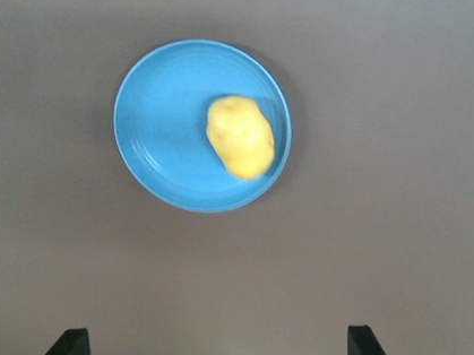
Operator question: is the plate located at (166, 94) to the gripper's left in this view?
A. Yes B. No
A

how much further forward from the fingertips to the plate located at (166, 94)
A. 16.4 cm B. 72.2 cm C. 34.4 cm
C

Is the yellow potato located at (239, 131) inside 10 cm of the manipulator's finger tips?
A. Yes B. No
B

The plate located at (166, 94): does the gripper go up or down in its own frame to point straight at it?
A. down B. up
B

